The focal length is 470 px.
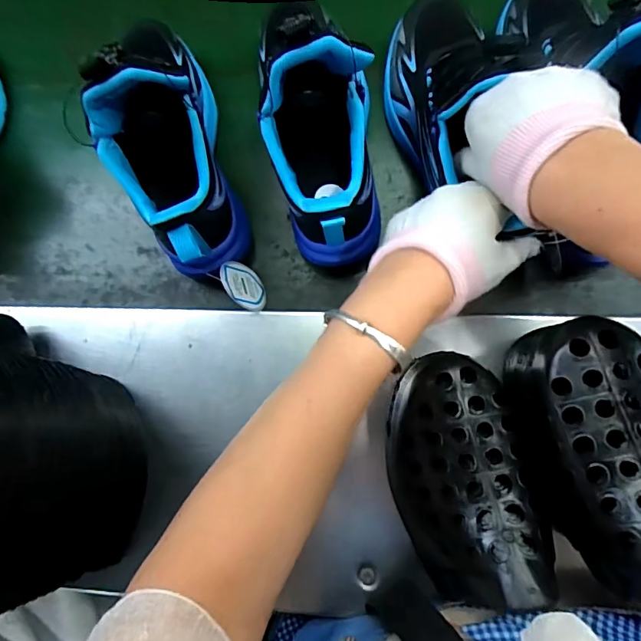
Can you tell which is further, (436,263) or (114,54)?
(114,54)

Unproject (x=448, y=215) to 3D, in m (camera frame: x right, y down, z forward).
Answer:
(0.078, -0.064, 0.284)

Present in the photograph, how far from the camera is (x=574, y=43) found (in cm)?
33.6

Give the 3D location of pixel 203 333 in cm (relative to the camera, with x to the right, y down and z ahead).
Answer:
(-10.2, 1.2, 40.8)

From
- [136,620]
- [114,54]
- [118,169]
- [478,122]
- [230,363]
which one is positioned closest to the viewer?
[136,620]

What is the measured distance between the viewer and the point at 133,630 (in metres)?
0.199

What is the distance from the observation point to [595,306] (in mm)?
389

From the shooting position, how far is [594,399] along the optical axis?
24.6cm

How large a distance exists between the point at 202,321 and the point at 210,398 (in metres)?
0.067

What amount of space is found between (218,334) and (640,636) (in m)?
0.360

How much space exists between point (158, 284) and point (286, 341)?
0.143m

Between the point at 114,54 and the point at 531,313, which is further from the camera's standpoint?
the point at 531,313

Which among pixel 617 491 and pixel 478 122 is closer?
pixel 617 491

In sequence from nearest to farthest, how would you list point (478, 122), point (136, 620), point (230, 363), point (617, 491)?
point (136, 620) → point (617, 491) → point (478, 122) → point (230, 363)

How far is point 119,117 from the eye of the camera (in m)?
0.353

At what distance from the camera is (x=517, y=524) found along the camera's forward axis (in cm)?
26.2

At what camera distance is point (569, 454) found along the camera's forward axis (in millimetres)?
251

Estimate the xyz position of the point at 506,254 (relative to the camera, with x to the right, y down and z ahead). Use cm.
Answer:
(12.0, -4.3, 30.2)

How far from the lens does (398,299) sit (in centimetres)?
26.0

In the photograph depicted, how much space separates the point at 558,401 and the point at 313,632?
279 mm

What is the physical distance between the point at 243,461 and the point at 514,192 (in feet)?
0.684

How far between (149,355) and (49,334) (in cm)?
10.1

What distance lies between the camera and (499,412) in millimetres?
285
